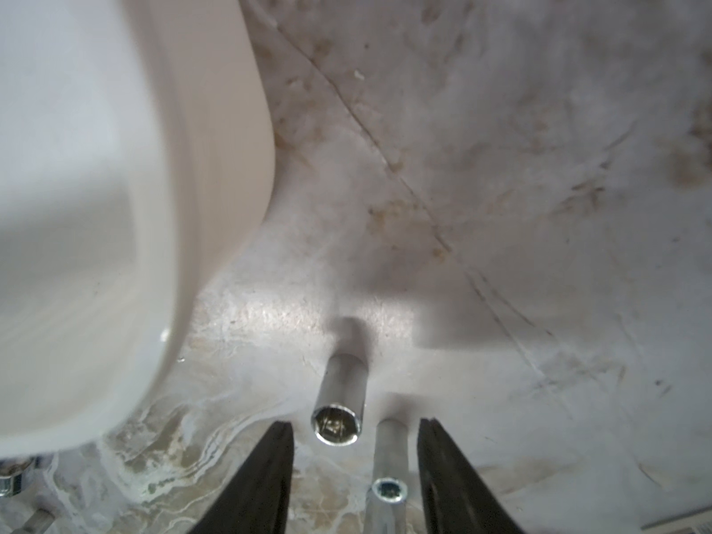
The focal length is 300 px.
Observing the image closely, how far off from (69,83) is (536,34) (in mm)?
136

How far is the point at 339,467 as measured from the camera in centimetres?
14.6

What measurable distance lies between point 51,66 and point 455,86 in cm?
12.1

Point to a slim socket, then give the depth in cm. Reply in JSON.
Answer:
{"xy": [337, 406], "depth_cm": 9.8}

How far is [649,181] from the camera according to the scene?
3.32 inches

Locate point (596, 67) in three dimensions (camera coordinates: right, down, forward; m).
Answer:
(0.062, -0.048, 0.077)

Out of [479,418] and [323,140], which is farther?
[479,418]

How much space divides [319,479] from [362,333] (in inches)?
3.38

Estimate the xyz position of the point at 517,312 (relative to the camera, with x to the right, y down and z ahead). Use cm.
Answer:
(5.6, 1.5, 10.4)

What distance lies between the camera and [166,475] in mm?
167

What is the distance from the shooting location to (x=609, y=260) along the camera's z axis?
94 mm

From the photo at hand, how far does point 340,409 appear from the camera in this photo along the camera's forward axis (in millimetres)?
98

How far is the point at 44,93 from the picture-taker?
0.095 meters

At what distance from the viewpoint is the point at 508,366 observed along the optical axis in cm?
11.3

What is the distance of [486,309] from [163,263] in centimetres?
9.9

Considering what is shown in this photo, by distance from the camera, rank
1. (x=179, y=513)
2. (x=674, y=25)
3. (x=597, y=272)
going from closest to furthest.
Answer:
(x=674, y=25) → (x=597, y=272) → (x=179, y=513)

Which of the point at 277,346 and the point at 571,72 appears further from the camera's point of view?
the point at 277,346

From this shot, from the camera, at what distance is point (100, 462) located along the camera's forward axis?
0.171 meters
